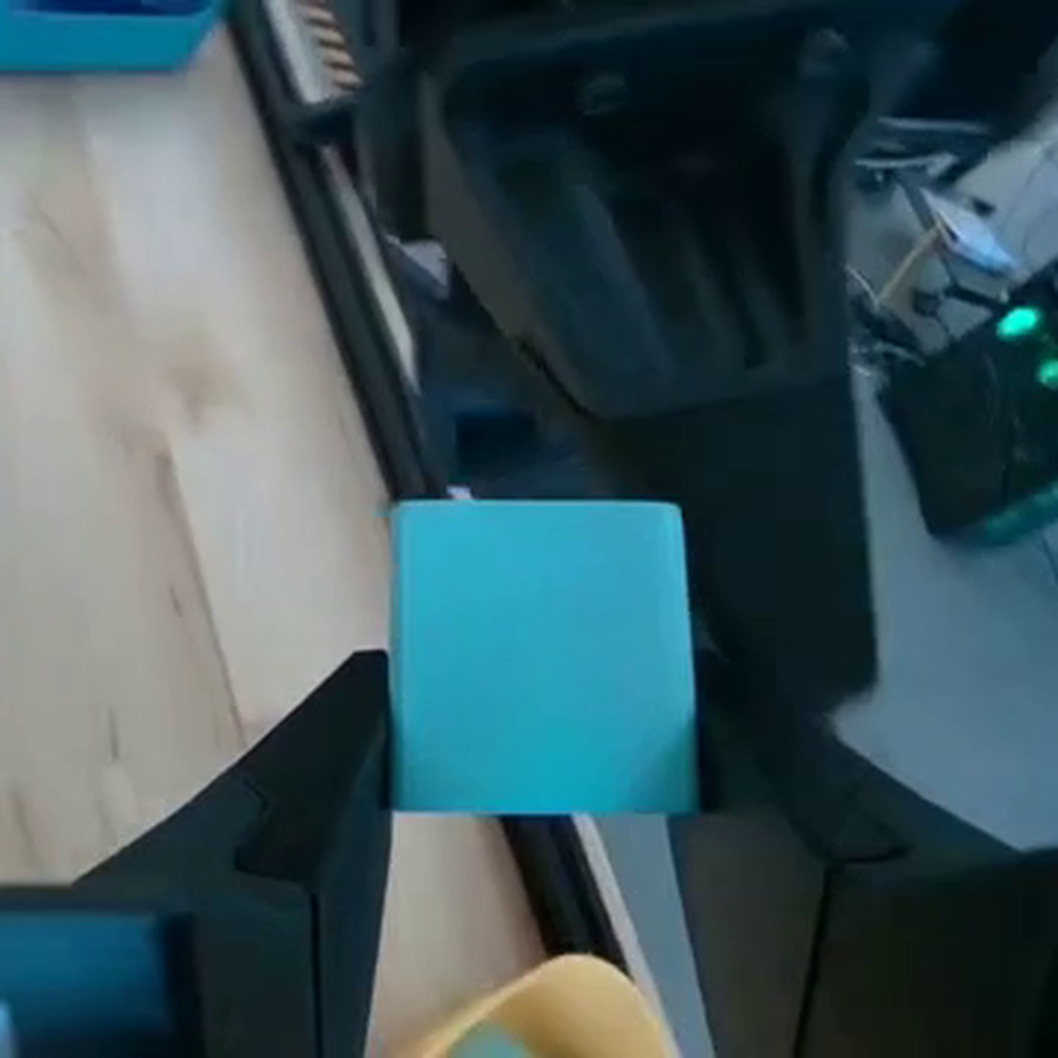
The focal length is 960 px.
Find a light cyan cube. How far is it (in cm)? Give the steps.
Pixel: (545, 653)
Edge pixels: (542, 501), (542, 812)
Span in the image = 812 - 501 = 311 px
Actual span ~ 3.0 cm
Depth = focal length * actual span / span in the image = 960 * 3.0 / 311 = 9.3 cm
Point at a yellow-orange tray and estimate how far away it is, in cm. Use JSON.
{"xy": [545, 1009], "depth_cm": 30.1}
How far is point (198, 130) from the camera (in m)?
0.48
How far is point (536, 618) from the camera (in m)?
0.10
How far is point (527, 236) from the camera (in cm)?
10.7
